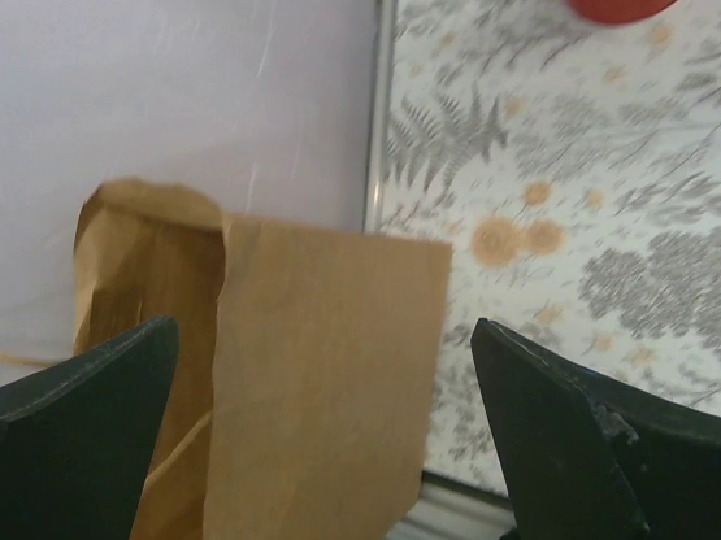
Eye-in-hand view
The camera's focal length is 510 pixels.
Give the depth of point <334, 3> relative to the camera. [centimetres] 49.7 cm.
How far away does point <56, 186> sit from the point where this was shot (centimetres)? 29.3 cm.
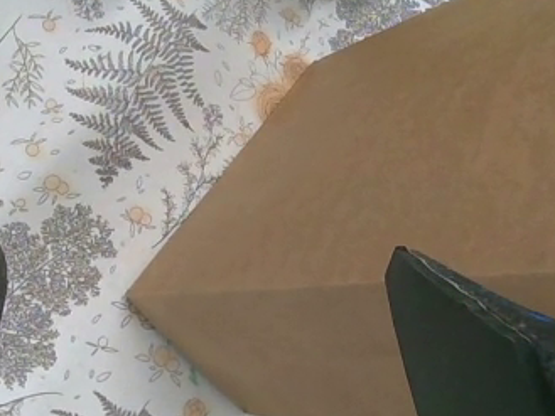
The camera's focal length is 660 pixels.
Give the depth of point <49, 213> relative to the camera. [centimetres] 40.2 cm.
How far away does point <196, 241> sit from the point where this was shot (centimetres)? 41.1 cm.
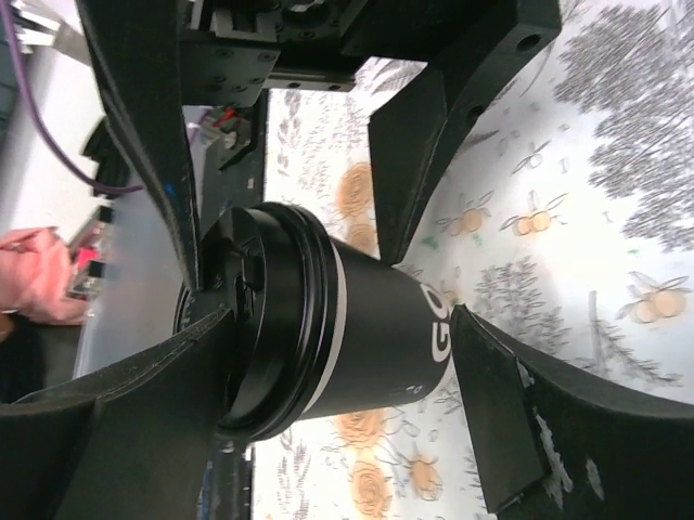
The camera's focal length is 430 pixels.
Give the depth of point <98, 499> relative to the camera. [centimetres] 7.0 cm.
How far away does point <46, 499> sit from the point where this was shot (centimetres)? 6.1 cm.
